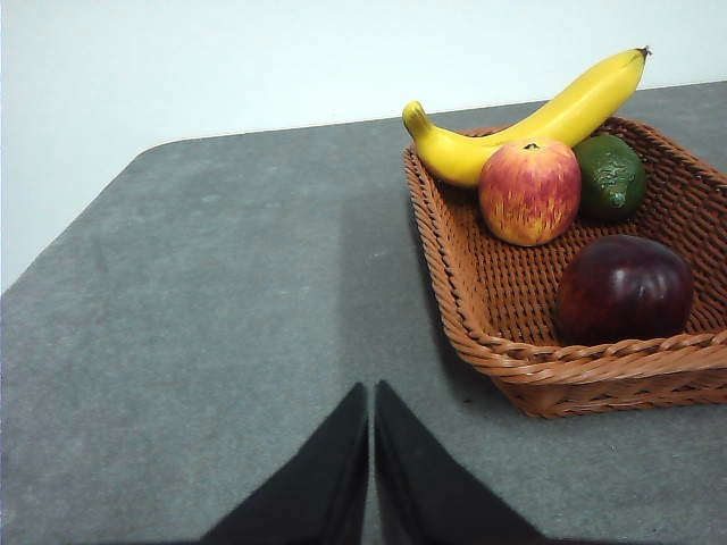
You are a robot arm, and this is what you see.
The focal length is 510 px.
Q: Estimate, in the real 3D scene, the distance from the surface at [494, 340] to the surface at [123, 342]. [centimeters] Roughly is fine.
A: About 25cm.
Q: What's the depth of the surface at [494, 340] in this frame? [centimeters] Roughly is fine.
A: I'd say 22cm.
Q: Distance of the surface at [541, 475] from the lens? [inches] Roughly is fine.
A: The camera is 9in from the surface at [541, 475].
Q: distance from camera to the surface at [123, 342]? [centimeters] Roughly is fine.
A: That's 34cm.
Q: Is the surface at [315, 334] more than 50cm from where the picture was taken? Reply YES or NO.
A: NO
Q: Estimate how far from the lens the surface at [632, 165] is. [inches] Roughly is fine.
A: Somewhere near 14in.
